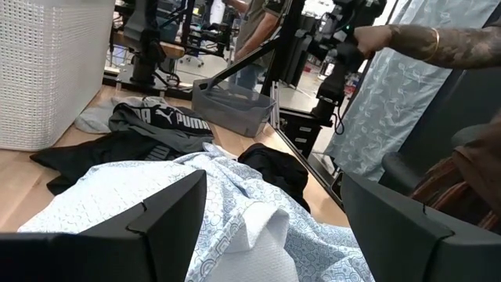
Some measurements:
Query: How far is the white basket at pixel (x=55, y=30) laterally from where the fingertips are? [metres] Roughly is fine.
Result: From here, 0.26 m left.
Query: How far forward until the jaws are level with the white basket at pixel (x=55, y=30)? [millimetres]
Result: 243 mm along the approach axis.
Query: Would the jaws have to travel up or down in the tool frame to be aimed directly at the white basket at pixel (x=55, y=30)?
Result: It's up.
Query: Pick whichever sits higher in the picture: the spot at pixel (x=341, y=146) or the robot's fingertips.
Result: The spot at pixel (x=341, y=146) is higher in the picture.
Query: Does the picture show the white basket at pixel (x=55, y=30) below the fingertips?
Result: No.
